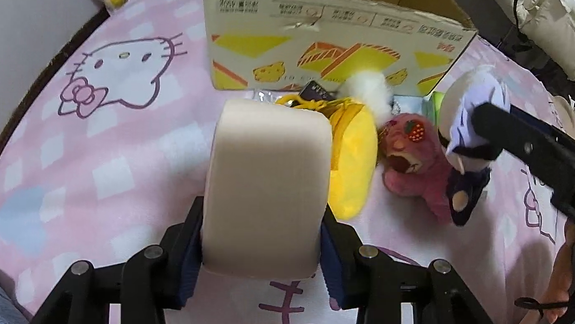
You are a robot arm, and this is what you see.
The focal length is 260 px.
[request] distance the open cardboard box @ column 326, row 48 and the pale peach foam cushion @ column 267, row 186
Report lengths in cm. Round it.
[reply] 14
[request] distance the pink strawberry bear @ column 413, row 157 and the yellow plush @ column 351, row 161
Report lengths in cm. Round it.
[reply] 7
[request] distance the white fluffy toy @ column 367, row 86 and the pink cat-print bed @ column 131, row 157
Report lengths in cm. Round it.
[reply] 21
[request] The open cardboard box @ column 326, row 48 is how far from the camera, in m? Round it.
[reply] 0.19
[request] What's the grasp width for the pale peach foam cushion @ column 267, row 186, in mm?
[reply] 47
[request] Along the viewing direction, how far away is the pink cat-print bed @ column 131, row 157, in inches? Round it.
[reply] 8
